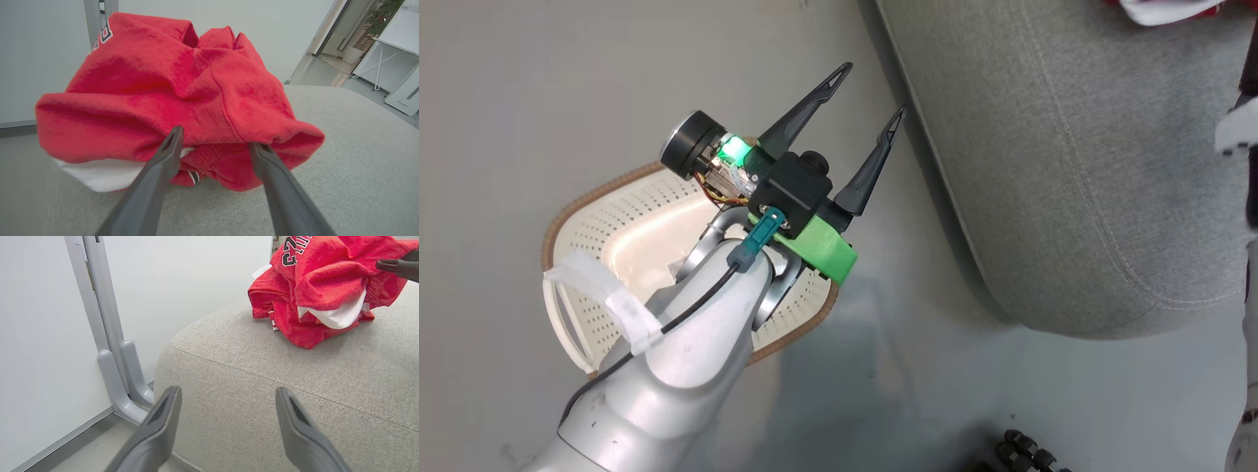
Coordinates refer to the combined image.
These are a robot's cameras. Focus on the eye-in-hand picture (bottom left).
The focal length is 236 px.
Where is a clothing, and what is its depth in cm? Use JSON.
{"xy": [322, 268], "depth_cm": 25.4}
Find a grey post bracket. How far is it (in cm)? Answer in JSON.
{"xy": [106, 311], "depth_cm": 54.6}
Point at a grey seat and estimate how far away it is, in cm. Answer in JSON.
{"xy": [371, 374], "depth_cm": 27.7}
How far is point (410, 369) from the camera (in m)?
0.276
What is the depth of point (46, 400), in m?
0.483
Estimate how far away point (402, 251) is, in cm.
27.0
